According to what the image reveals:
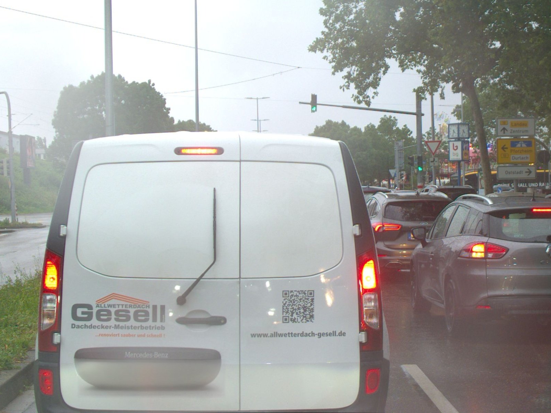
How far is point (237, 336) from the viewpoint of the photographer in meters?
5.48

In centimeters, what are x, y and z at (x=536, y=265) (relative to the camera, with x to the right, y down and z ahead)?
(251, 57, 1136)

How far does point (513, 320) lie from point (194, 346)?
6.77 m

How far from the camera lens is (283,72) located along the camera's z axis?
555 centimetres

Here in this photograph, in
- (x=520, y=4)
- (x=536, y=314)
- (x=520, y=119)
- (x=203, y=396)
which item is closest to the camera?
(x=203, y=396)

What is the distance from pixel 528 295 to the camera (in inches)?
446

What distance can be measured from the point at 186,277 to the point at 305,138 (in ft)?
2.80

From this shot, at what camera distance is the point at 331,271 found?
5.51m

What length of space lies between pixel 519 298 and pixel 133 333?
6.60m

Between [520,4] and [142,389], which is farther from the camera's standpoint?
[520,4]

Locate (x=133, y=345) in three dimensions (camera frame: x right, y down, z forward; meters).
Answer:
(-0.66, 0.64, 5.49)

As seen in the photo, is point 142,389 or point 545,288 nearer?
point 142,389

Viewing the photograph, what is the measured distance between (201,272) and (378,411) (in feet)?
3.42

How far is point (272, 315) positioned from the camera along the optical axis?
547cm

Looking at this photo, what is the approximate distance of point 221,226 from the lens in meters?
5.51

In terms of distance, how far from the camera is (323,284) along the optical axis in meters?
5.53

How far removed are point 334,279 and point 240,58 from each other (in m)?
1.11

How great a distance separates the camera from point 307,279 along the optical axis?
5.49m

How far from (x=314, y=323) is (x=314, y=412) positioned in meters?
0.42

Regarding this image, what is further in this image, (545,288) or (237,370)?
(545,288)

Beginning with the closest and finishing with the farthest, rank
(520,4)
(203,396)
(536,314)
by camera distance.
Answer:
(203,396)
(536,314)
(520,4)

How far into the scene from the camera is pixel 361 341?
549 centimetres

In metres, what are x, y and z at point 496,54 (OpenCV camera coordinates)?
(7.17, -4.92, 38.35)
